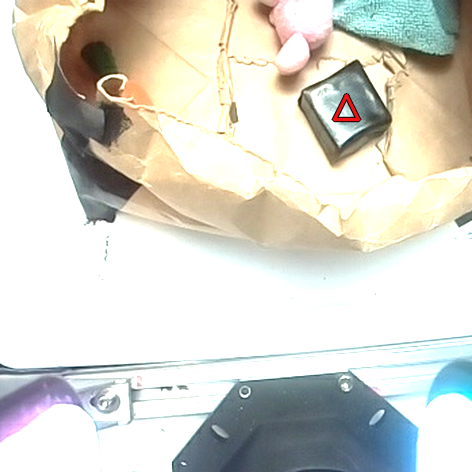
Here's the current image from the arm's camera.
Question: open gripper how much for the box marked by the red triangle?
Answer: A gripper closing on the box marked by the red triangle needs an opening of about 4.6 centimetres.

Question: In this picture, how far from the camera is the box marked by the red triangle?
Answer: Seen from the camera, the box marked by the red triangle lies at a depth of 27.6 centimetres.

